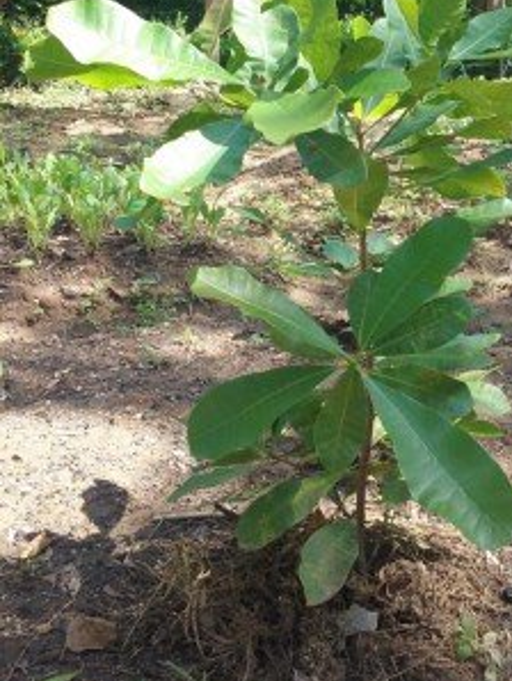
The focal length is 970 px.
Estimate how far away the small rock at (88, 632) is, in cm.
160.8
